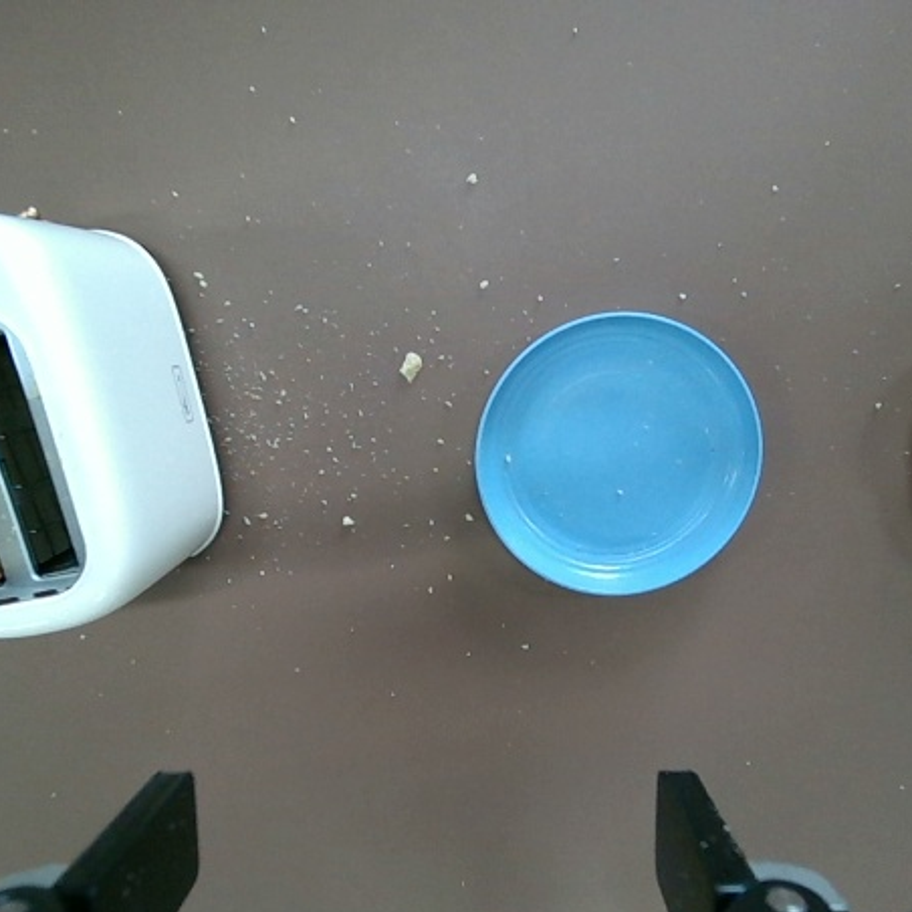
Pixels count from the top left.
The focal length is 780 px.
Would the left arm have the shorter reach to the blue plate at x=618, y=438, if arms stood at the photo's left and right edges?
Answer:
No.
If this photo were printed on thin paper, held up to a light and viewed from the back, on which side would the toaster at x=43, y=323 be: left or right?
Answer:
Right.
